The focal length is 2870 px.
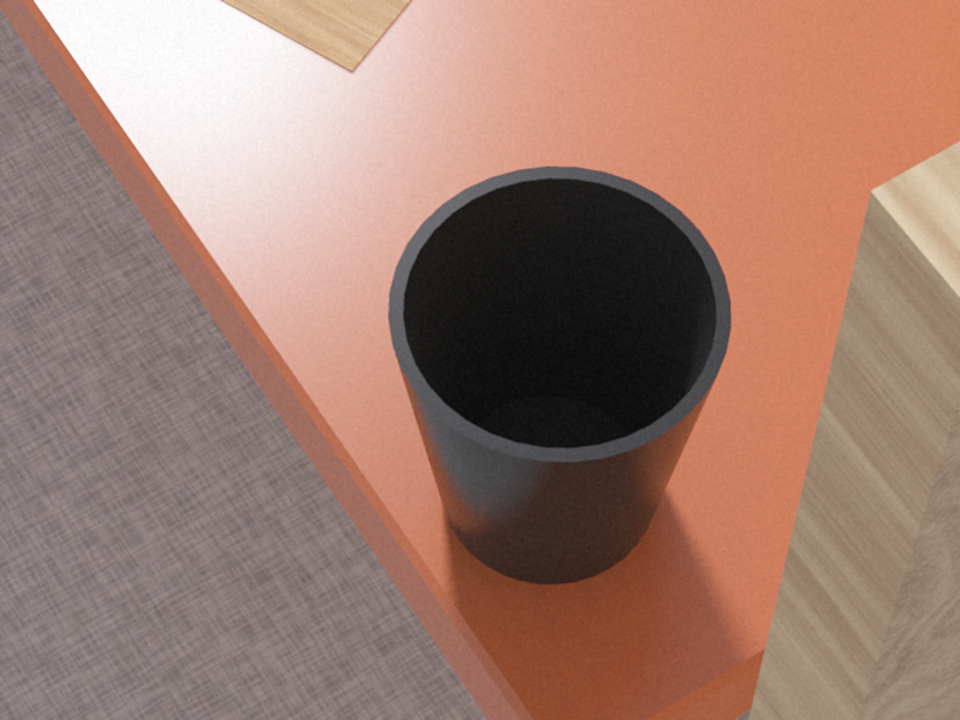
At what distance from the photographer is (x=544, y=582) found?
63.0 cm

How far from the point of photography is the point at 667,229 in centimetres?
58.9

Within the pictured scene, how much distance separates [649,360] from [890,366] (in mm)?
292

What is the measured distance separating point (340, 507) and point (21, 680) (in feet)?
0.566

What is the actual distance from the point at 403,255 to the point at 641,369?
0.072 meters

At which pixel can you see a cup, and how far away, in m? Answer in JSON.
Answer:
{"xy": [556, 362], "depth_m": 0.640}

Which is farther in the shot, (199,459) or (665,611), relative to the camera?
(199,459)

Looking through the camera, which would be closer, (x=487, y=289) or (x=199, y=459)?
(x=487, y=289)

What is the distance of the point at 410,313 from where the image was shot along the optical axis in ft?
1.916

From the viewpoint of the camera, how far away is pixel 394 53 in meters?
0.702

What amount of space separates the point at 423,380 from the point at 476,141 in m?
0.135

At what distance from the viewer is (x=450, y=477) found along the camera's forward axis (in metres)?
0.594

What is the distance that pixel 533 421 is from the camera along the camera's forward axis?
647 millimetres

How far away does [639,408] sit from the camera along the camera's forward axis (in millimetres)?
635

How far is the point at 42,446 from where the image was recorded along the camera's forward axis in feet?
4.595

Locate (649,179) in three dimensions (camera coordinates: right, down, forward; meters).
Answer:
(0.040, -0.043, 0.684)

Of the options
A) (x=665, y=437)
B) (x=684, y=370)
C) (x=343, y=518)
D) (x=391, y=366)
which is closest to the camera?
(x=665, y=437)

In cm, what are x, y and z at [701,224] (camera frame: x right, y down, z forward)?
(5.2, -3.2, 67.8)
